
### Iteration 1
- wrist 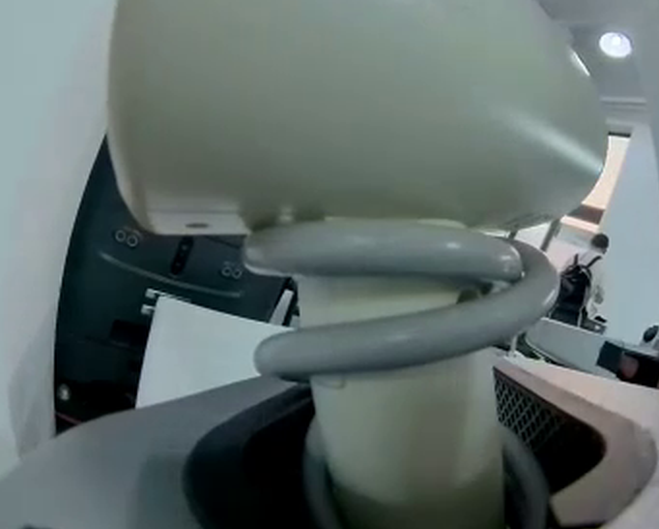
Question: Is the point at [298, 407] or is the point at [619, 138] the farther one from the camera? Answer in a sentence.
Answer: It's the point at [619, 138].

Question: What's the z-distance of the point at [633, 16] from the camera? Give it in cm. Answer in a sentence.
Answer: It's roughly 65.8 cm from the lens.

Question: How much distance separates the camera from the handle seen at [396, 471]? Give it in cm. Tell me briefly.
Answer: About 7.1 cm from the camera.

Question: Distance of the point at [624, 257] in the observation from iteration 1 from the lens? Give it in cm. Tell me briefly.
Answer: 285.8 cm from the camera.


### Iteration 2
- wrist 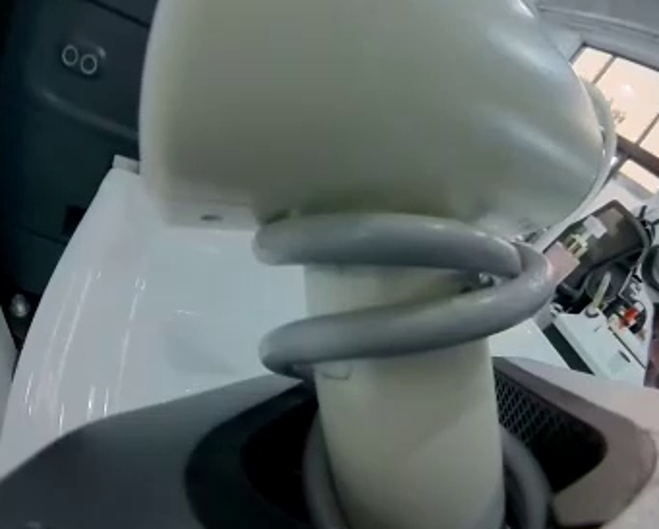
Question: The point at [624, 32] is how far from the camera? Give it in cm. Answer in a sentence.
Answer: I'd estimate 235.7 cm.

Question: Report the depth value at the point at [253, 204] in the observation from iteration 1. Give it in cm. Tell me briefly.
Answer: Somewhere near 6.8 cm.

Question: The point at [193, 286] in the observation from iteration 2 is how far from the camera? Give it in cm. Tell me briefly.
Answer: Estimated at 21.7 cm.


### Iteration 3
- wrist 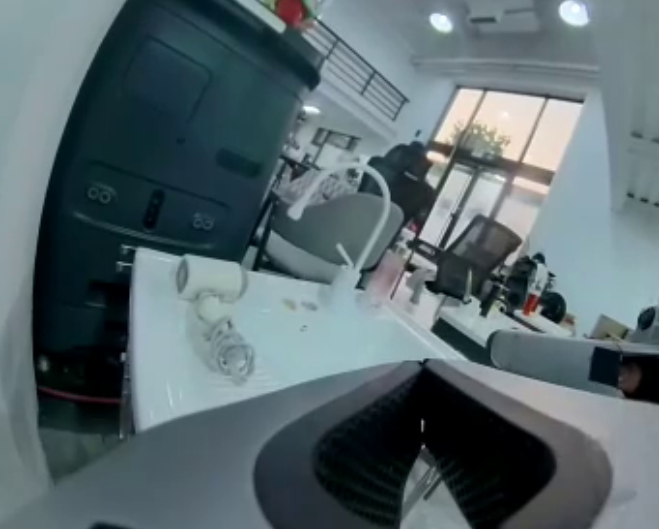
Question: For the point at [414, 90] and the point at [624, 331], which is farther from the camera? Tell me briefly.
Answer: Farther: the point at [414, 90]

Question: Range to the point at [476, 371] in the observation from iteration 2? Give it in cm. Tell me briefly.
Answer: About 5.9 cm.

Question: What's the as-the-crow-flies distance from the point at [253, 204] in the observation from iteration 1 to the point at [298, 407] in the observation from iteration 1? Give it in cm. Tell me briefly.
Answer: Roughly 5.7 cm.

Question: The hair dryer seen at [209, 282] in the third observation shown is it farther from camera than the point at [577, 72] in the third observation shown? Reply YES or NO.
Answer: NO

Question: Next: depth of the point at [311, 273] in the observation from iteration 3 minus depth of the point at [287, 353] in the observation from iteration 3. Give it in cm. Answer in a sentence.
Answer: The gap is 54.7 cm.

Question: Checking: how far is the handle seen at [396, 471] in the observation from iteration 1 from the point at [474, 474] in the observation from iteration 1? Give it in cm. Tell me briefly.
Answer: Straight line: 2.2 cm.

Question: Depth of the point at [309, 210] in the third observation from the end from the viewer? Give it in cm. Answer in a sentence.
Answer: I'd say 6.8 cm.

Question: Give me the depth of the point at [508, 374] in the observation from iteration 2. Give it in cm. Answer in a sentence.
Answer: Its depth is about 7.1 cm.

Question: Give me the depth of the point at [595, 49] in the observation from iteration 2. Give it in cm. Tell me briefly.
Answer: 330.5 cm, roughly.

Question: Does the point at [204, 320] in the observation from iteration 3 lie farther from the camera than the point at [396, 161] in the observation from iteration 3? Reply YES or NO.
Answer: NO

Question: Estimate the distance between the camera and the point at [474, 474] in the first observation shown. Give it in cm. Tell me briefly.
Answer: Close to 6.9 cm.

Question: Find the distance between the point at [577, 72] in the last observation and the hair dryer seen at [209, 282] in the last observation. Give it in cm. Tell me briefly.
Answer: About 632.5 cm.

